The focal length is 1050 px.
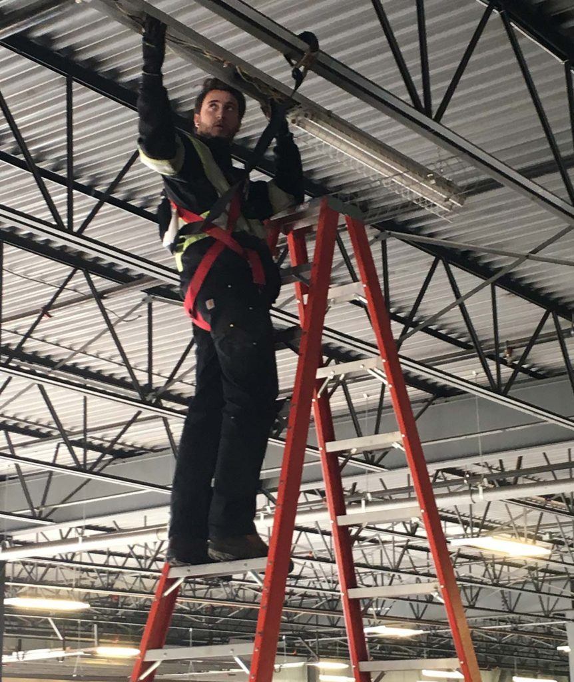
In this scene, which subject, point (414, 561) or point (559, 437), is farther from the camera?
point (414, 561)

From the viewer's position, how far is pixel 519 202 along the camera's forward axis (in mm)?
12141

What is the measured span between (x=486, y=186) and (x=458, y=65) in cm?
265

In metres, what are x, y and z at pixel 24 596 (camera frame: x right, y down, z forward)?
(-9.26, 9.03, 37.22)

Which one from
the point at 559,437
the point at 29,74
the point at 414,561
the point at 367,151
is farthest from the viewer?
the point at 414,561

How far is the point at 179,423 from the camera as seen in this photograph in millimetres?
19797

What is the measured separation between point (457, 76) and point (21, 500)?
55.5 ft

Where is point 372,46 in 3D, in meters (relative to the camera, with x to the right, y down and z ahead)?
(0.75, -2.58, 9.26)

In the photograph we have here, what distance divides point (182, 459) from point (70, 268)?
869cm

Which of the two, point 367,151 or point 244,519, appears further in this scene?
point 367,151

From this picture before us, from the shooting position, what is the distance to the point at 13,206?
12.1 metres

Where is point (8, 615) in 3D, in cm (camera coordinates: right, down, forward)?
(-990, 976, 3741)

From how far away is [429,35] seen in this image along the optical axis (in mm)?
9125

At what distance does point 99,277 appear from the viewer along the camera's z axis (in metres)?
13.7

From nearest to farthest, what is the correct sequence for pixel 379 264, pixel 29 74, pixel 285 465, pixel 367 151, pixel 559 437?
pixel 285 465, pixel 367 151, pixel 29 74, pixel 379 264, pixel 559 437

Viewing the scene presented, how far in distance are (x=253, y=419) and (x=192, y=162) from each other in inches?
52.0

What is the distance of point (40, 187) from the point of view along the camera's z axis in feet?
33.0

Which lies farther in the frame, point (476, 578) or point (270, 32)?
point (476, 578)

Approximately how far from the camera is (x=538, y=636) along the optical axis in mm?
41375

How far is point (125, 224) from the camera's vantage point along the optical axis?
1235 cm

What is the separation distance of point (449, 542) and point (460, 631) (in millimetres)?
15667

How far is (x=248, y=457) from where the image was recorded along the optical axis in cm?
512

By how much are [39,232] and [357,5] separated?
3.46 meters
